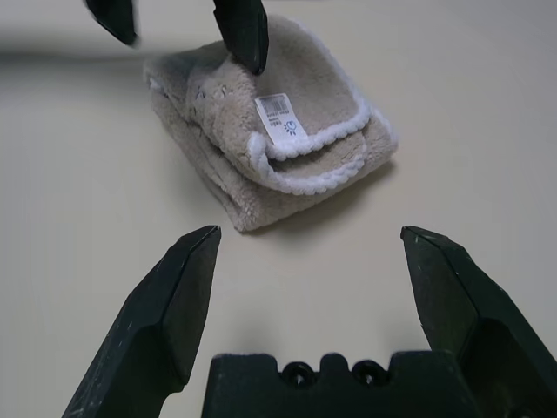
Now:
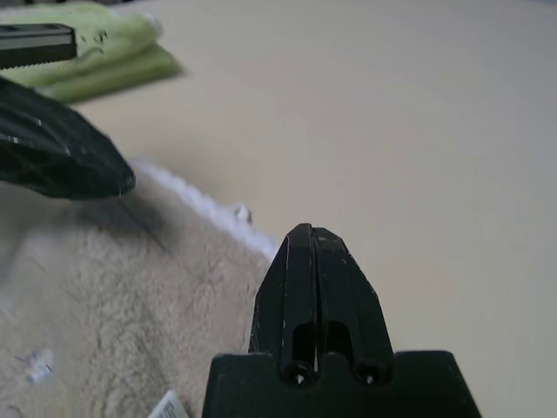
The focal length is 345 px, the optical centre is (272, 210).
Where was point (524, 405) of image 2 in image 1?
[461, 229]
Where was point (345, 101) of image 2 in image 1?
[440, 52]
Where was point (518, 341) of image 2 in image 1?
[479, 209]
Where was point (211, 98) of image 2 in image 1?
[335, 20]
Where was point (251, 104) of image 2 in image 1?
[364, 32]
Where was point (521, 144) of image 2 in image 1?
out of view
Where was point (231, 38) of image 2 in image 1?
out of view
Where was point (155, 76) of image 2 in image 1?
out of view
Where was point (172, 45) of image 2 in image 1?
out of view
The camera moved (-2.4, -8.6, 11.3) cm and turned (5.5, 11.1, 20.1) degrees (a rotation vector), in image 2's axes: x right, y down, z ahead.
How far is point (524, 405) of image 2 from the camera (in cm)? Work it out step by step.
Same point in image 1: (461, 229)
Lens distortion: small
With the camera's turn undone = (461, 229) rotated by (-5.5, -11.1, -20.1) degrees = (384, 209)
Parallax in y = 209 - 405 = -196 px
Pixels from centre = 209 - 210 = -1 px
Depth = (focal length * move down - pixels from centre * move ahead) / parallax = (345 * (-8.6) - (-1) * 11.3) / (-196) = (-2967 - (-11.3)) / (-196) = -2955.7 / (-196) = 15.1 cm
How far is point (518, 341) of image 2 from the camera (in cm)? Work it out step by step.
Same point in image 1: (479, 209)
Lens distortion: small
With the camera's turn undone = (479, 209) rotated by (-5.5, -11.1, -20.1) degrees = (391, 186)
Parallax in y = 186 - 341 = -155 px
Pixels from centre = 186 - 210 = -24 px
Depth = (focal length * move down - pixels from centre * move ahead) / parallax = (345 * (-8.6) - (-24) * 11.3) / (-155) = (-2967 - (-271.2)) / (-155) = -2695.8 / (-155) = 17.4 cm
